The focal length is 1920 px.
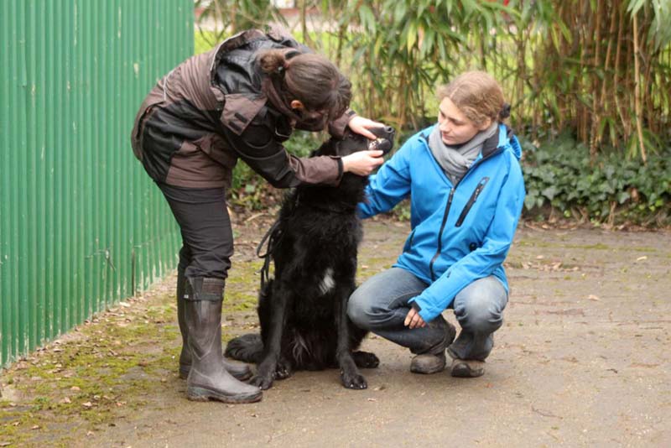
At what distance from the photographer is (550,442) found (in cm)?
689

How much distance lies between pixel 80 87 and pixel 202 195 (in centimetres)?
229

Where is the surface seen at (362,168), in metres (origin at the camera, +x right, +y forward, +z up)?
(0.11, 7.90, 0.23)

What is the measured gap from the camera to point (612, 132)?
16.5 metres

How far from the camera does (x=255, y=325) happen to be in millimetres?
10373

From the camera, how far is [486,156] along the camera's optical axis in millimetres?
8202

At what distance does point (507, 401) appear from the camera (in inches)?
308

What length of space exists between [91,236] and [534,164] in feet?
25.0

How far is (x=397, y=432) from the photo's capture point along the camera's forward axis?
7.10 metres

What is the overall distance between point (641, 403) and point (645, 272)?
18.1 feet

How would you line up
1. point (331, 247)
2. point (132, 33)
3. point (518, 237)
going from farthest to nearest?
point (518, 237) > point (132, 33) > point (331, 247)

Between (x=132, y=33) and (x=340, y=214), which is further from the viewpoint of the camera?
(x=132, y=33)

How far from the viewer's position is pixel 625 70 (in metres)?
16.9

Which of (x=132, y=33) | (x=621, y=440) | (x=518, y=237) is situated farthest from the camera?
(x=518, y=237)

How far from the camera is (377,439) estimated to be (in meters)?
6.96

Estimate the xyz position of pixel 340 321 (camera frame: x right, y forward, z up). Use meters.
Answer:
(0.02, 8.43, -0.43)

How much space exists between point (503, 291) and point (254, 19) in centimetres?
921

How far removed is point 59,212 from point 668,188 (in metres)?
7.72

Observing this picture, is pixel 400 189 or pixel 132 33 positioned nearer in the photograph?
pixel 400 189

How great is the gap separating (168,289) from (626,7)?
18.7ft

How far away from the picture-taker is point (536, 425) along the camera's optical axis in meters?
7.24

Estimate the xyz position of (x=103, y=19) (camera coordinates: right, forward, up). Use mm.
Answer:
(-1253, 10358, 1104)

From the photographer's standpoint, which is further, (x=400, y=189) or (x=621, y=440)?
(x=400, y=189)
